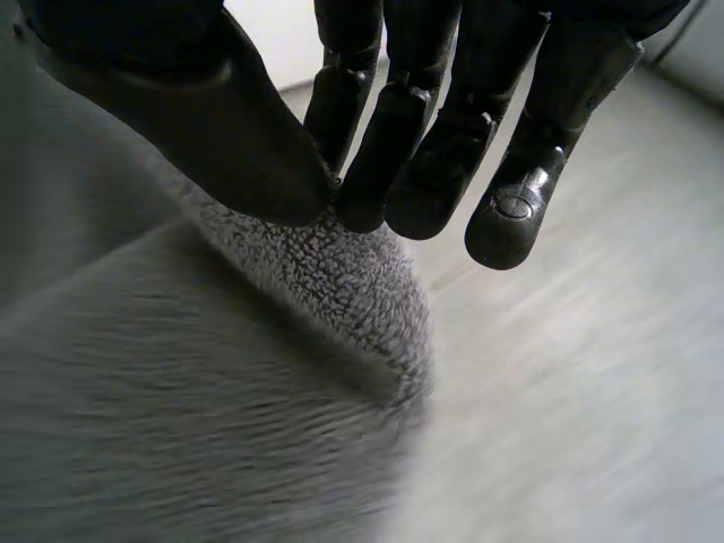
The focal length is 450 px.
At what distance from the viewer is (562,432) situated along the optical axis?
1.975 ft

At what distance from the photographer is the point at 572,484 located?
564 millimetres

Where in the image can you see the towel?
(317,284)

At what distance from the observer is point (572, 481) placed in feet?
1.859

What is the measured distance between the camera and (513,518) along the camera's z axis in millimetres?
534

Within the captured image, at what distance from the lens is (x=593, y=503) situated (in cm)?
55.2

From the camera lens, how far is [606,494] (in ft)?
1.838

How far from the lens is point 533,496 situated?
552mm

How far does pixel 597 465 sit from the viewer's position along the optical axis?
581 millimetres
